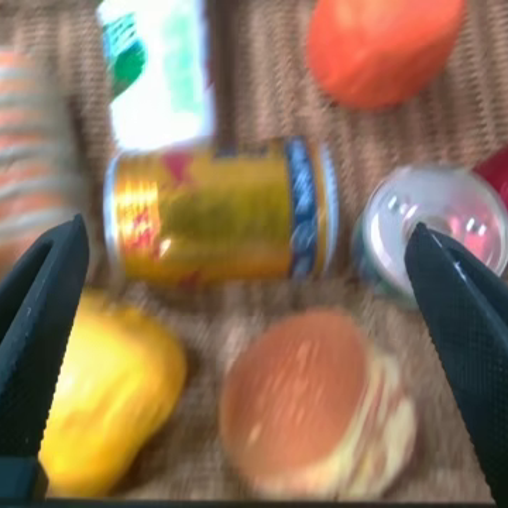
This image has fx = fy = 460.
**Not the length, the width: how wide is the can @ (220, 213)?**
That'd be about 6 cm.

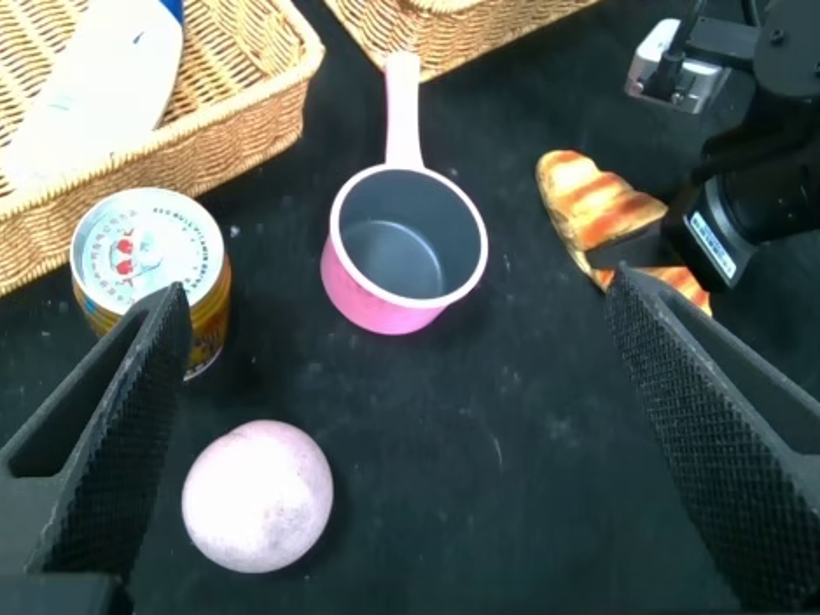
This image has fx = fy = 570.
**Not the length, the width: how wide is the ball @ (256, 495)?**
That'd be about 7 cm.

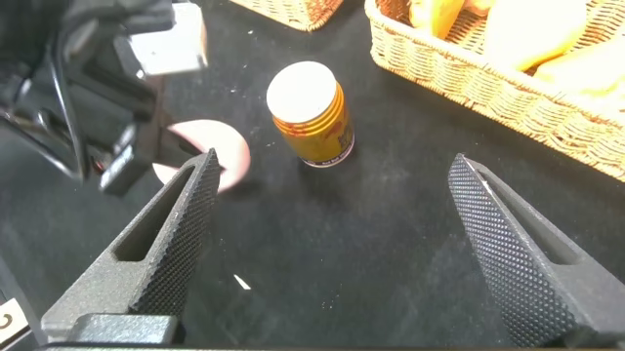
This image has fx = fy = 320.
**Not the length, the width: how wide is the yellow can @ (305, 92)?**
That'd be about 6 cm.

